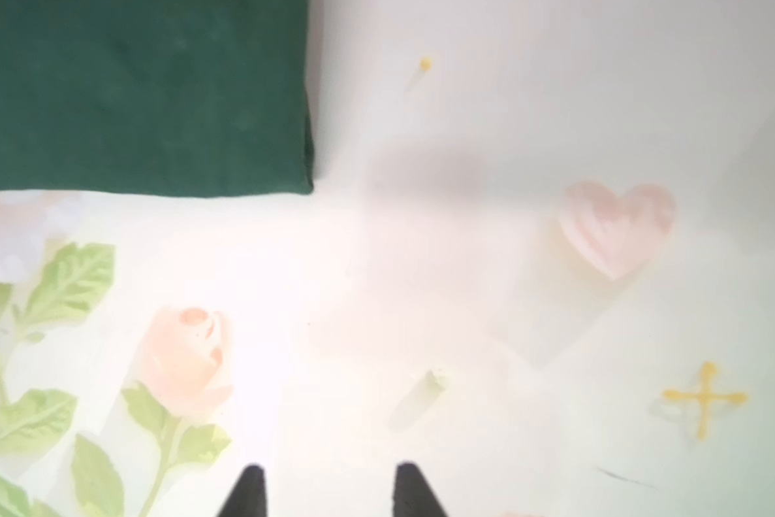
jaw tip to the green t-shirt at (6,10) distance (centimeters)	20.9
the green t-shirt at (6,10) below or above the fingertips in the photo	above
